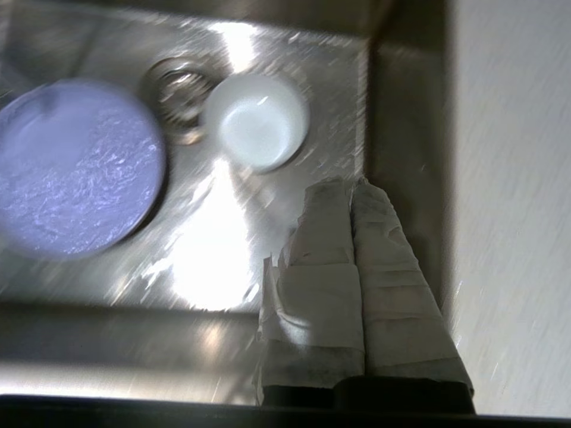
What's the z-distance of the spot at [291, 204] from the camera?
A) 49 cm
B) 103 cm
A
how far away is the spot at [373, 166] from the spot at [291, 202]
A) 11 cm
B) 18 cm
A
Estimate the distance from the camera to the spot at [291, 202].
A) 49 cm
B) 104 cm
A
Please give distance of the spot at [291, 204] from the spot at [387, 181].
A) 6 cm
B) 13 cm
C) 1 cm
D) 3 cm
B
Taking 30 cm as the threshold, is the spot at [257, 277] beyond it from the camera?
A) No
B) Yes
B
